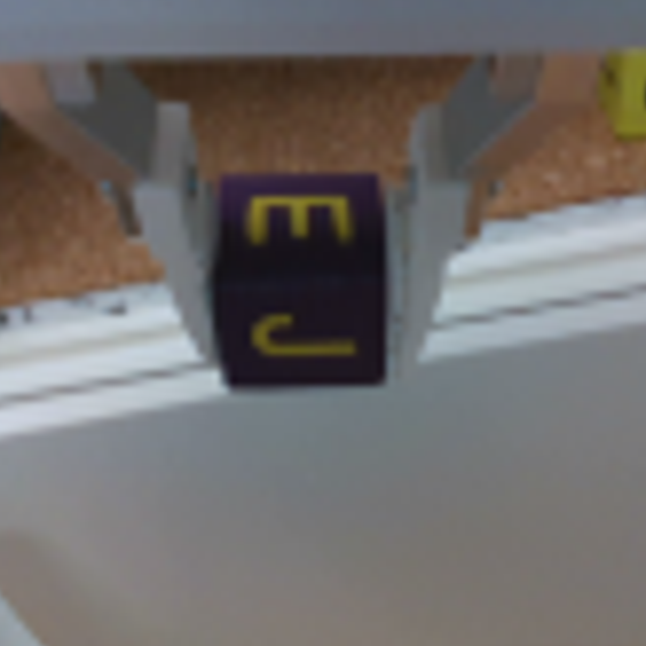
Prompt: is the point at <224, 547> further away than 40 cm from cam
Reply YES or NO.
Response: NO

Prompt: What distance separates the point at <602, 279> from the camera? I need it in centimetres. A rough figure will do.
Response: 25

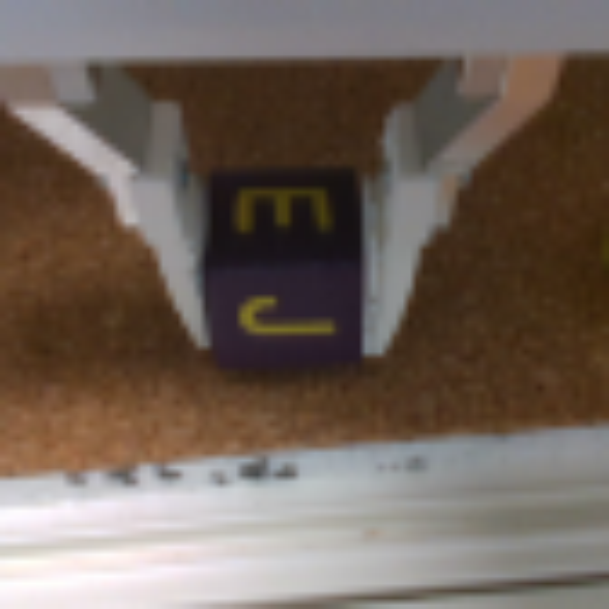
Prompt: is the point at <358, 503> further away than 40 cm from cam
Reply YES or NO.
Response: NO

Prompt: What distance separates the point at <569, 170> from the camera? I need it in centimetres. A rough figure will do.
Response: 26

